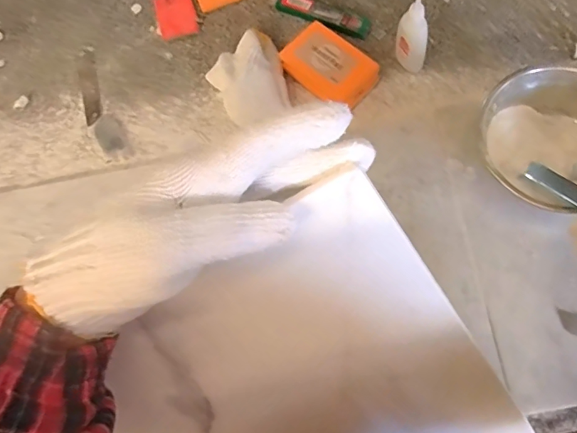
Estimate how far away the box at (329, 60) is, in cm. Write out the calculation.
Edge pixels: (292, 40), (367, 94)
Physical span: about 9.9 cm
Span in pixels = sqrt((367 - 292)^2 + (94 - 40)^2) = 92 px
Focal length: about 480 px
Distance = focal length * physical span / span in pixels = 480 * 9.9 / 92 = 51.7 cm
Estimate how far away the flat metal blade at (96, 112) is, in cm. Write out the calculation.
Edge pixels: (87, 50), (105, 159)
Physical span: about 12.6 cm
Span in pixels = sqrt((105 - 87)^2 + (159 - 50)^2) = 110 px
Distance = focal length * physical span / span in pixels = 480 * 12.6 / 110 = 55.0 cm
